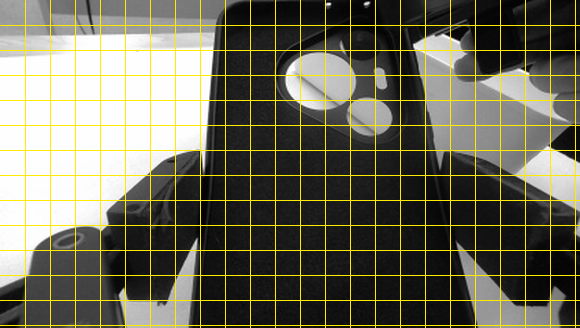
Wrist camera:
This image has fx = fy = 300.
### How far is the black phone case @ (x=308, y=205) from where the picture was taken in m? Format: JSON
{"value_m": 0.085}

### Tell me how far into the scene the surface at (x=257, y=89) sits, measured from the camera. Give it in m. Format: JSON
{"value_m": 0.102}

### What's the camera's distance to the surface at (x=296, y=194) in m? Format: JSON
{"value_m": 0.086}

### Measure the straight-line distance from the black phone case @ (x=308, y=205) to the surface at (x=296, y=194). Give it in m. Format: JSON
{"value_m": 0.005}

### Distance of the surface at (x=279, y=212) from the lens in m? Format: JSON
{"value_m": 0.084}

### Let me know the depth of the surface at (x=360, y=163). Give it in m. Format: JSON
{"value_m": 0.091}

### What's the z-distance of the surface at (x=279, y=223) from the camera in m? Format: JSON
{"value_m": 0.083}

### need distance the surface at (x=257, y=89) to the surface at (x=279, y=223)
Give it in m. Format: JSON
{"value_m": 0.047}

